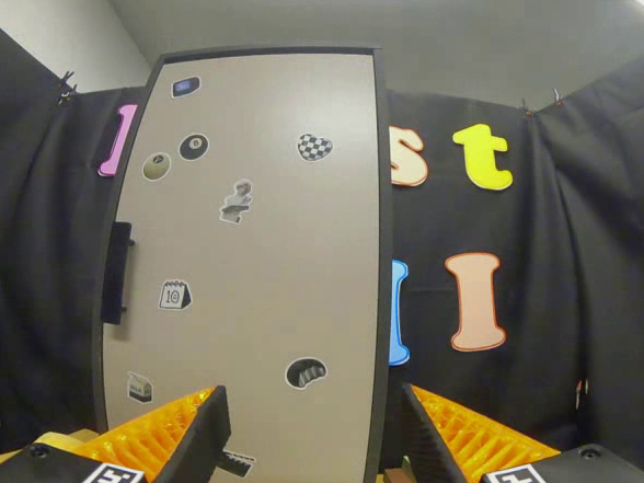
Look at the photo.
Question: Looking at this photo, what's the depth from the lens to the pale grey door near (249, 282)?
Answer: Along the camera's viewing axis, the pale grey door near (249, 282) is 406 millimetres out.

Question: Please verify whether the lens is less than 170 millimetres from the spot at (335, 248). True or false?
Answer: False.

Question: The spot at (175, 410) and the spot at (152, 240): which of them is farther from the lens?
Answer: Depth comparison of the spot at (175, 410) and the spot at (152, 240): the farther is the spot at (152, 240).

